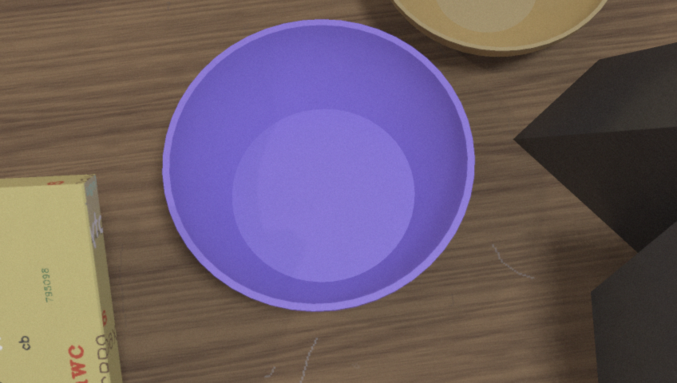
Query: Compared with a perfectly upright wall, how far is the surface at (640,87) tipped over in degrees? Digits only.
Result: 27
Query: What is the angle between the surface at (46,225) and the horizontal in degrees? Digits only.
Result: 34
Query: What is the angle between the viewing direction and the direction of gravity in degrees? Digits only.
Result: 19
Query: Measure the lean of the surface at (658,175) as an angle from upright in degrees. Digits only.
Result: 0
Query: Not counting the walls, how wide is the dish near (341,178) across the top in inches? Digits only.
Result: 3.5
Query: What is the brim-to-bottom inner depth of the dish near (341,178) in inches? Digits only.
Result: 1.3
